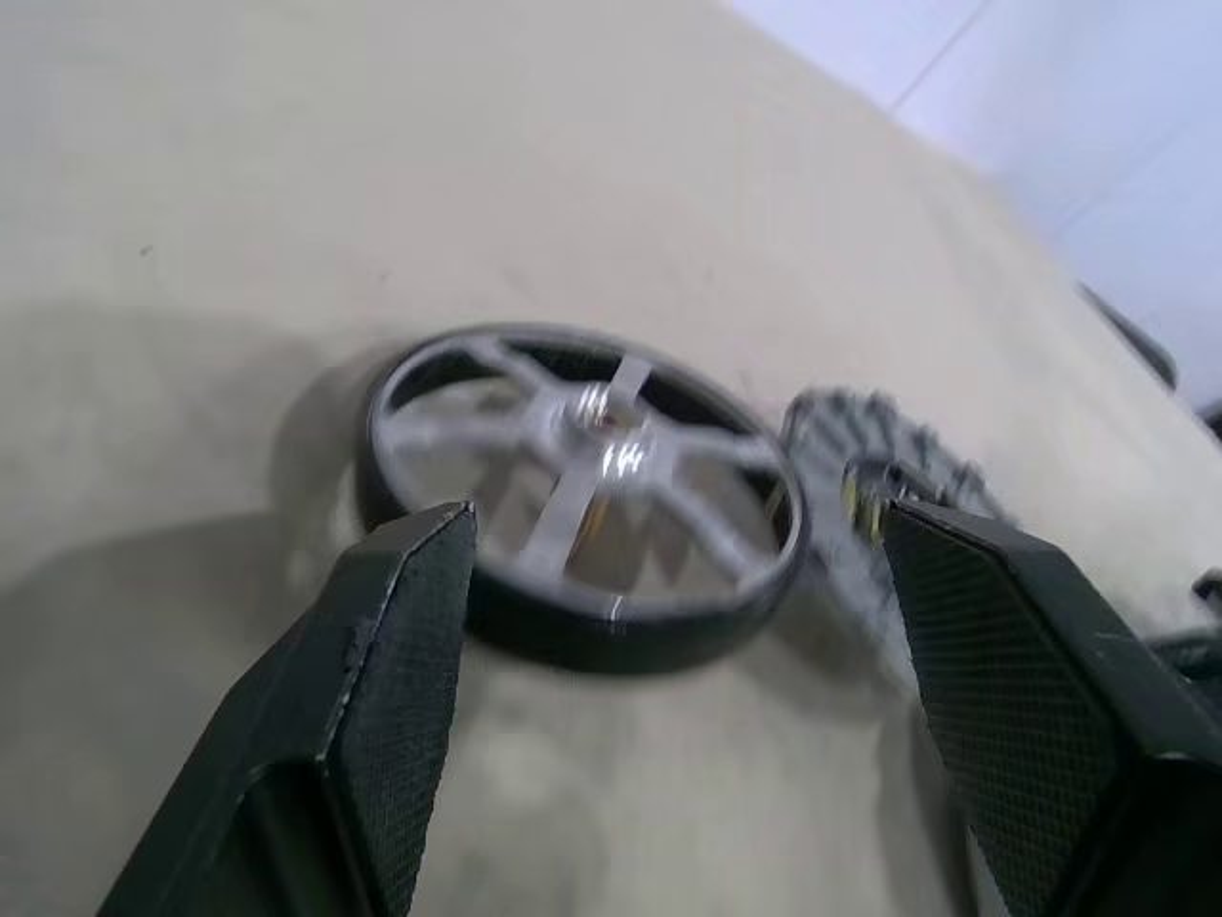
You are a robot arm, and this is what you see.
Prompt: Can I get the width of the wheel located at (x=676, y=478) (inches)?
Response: 3.0

